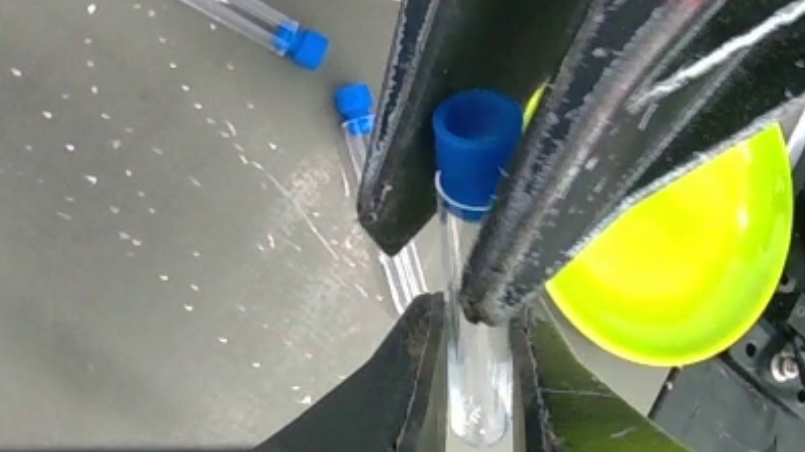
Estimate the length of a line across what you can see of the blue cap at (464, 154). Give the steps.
Actual span ≈ 1.8 cm
Opposite edges: (444, 205), (490, 90)
Span in the image = √((490 − 444)² + (205 − 90)²) = 124 px
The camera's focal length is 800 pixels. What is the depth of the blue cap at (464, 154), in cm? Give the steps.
Distance from the camera = focal length × actual span ÷ span in the image = 800 × 1.8 ÷ 124 = 11.6 cm
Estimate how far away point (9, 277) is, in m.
0.241
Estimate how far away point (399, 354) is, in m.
0.111
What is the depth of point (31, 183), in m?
0.246
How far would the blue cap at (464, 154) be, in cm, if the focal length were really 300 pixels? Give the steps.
Distance from the camera = focal length × actual span ÷ span in the image = 300 × 1.8 ÷ 124 = 4.4 cm
